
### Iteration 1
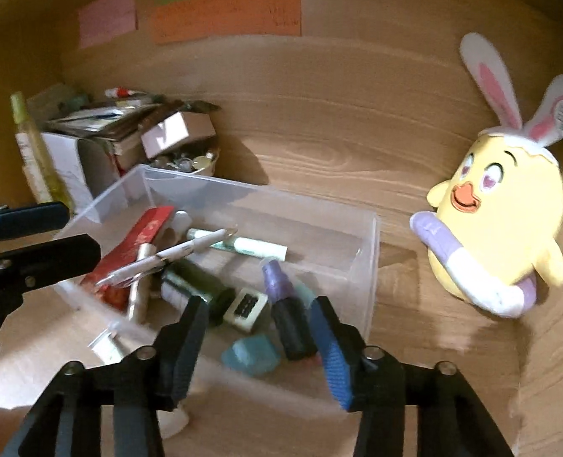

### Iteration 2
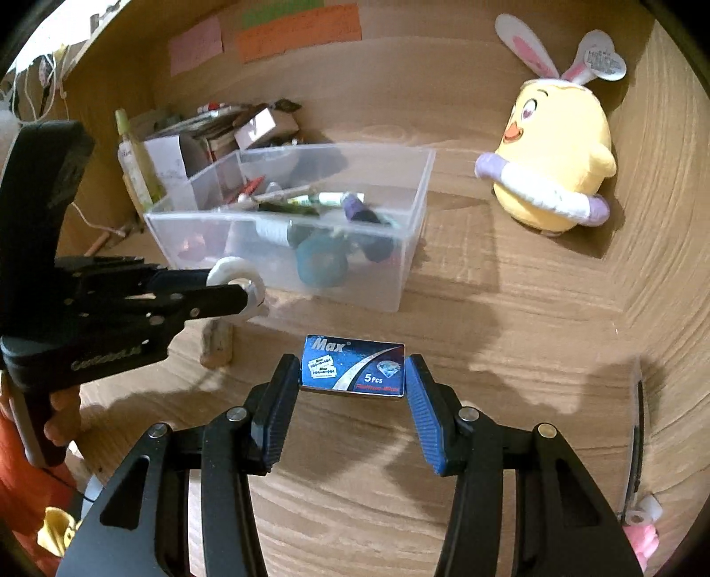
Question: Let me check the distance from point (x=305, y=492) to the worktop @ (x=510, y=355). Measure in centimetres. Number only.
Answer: 15.4

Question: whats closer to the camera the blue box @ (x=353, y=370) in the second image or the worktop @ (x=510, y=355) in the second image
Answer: blue box

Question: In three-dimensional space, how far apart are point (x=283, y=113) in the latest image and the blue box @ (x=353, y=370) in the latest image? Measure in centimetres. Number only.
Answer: 39.4

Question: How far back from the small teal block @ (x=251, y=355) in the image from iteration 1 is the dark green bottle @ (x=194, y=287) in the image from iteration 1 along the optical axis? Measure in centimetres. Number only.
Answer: 3.4

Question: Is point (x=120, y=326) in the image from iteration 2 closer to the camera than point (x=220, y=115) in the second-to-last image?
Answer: yes

